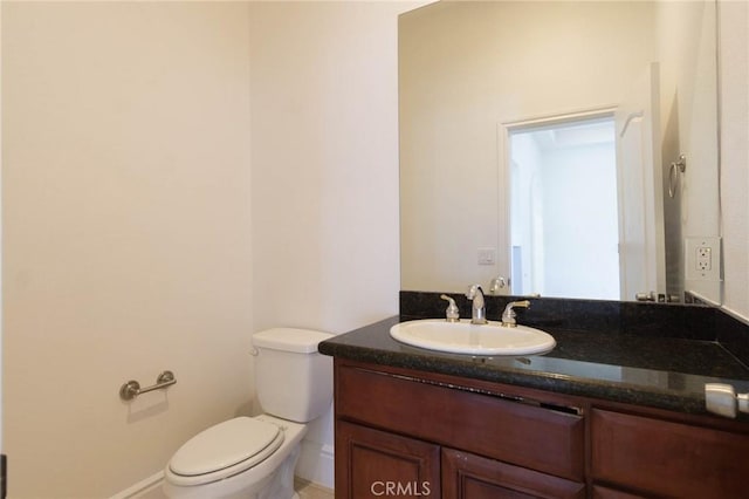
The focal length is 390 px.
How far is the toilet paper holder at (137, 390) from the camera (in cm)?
155.9
